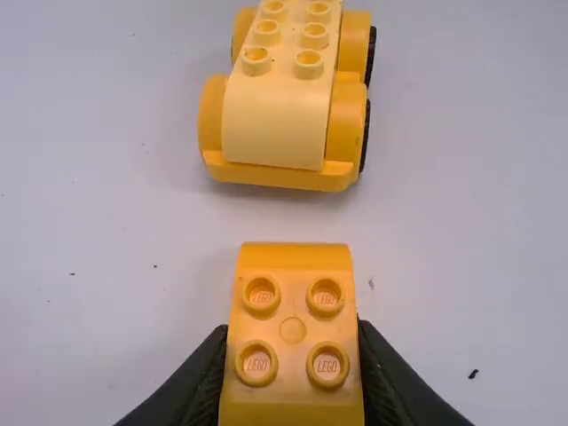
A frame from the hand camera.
**Question:** I need the distance between the fingertips and the yellow curved block @ <293, 373>. (in centimeters) Leave out the unit.
**Answer:** 1.3

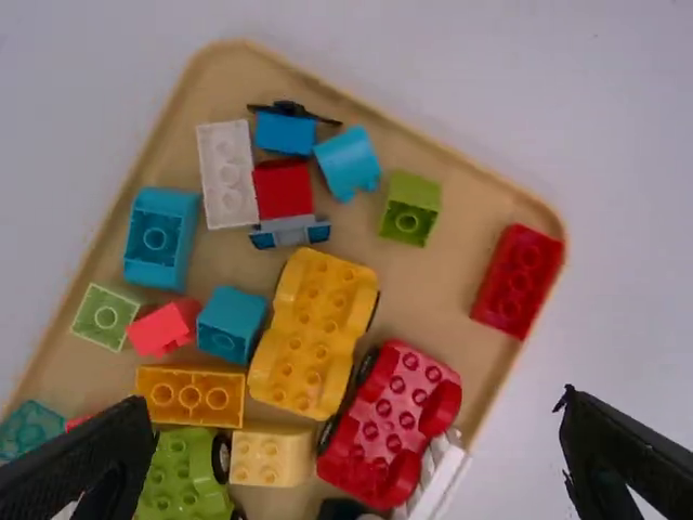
**Question:** I need the distance between the fingertips and the tan tray @ <429, 284>. (in centimeters) Leave out the unit.
**Answer:** 18.7

